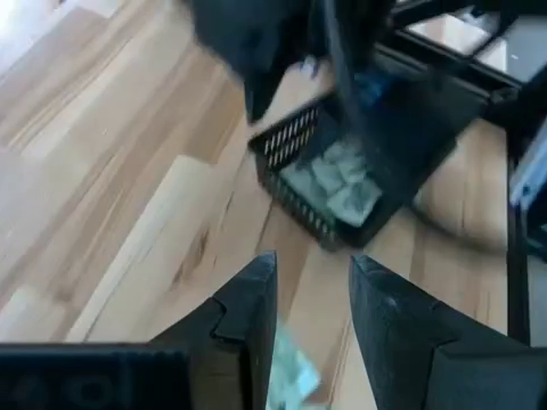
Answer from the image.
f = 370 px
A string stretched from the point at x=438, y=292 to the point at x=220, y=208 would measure 20.0 centimetres.
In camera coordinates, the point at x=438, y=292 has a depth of 31.4 centimetres.
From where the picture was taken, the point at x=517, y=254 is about 34.5 centimetres away.
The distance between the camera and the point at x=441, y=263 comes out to 32.8 centimetres.
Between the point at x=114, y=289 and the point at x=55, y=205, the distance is 8.0 centimetres.
